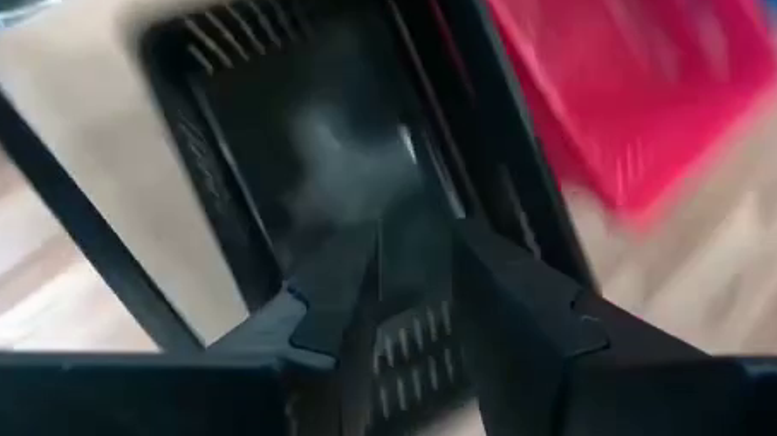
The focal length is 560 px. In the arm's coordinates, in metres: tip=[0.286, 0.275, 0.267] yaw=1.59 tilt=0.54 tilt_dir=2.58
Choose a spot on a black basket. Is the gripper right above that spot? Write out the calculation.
Black basket: at (319, 144)
Going straight down, the gripper lands at: (308, 223)
Gap right in the image ≈ 0.005 m
Gap up in the image ≈ 0.031 m
Image right, in the arm's axes = (cos(yaw), sin(yaw)) = (cos(1.59), sin(1.59)) = (-0.019, 1.000)
Image up, in the arm's axes = (-sin(yaw), cos(yaw)) = (-1.000, -0.019)
Move = gap right × image right + gap up × image up = 0.005 × (-0.019, 1.000) + 0.031 × (-1.000, -0.019) = (-0.031, 0.004) m
Target = tip + move = (0.286, 0.275) + (-0.031, 0.004) = (0.255, 0.279) m
Length of the move = √((-0.031)² + 0.004²) = 0.031 m
Lined up (within 0.02 m)? 0.031 ≥ 0.02, so no
